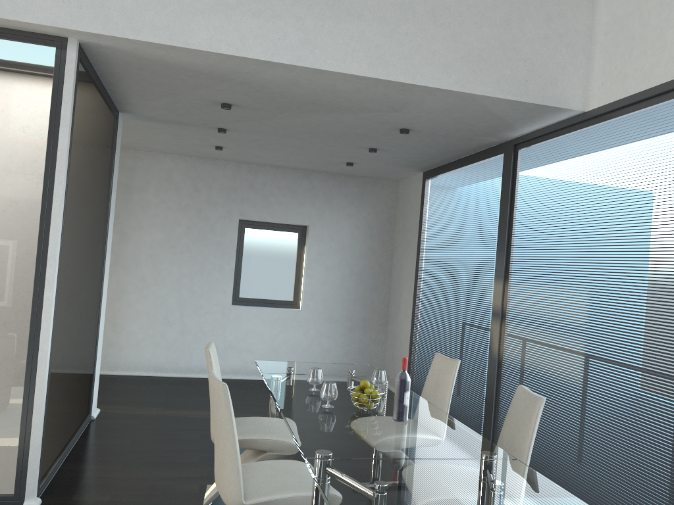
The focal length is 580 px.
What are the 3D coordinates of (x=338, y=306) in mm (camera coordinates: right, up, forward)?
(21, -707, 7596)

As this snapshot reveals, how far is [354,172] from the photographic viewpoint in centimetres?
736

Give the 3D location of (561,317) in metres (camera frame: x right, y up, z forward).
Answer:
(1.56, -0.46, 4.06)

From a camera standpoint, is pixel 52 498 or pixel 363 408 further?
pixel 52 498

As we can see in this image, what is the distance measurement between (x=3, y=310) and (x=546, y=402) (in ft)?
11.7

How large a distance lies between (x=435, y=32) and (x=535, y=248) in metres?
1.82

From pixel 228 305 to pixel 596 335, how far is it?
467cm

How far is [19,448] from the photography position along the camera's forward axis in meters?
3.31

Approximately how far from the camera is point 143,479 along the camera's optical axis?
152 inches

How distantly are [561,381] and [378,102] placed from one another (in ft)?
7.61

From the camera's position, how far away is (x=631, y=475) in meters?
3.30

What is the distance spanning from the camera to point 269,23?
3.50 meters

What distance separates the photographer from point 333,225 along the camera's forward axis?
24.9 feet

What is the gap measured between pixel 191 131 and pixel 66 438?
9.84ft

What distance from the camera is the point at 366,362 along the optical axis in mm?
7678

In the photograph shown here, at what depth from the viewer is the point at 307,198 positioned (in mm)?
7506

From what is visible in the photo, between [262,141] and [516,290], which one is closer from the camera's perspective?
[516,290]

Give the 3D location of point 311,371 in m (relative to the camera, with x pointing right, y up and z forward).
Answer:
(-0.16, -0.73, 3.57)

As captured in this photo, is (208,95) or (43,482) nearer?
(43,482)

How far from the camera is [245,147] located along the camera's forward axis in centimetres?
629

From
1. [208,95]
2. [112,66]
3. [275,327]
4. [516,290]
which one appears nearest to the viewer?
[112,66]

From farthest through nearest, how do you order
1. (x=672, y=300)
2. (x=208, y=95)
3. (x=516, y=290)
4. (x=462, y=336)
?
(x=462, y=336), (x=516, y=290), (x=208, y=95), (x=672, y=300)

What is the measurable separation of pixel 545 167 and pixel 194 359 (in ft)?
15.6
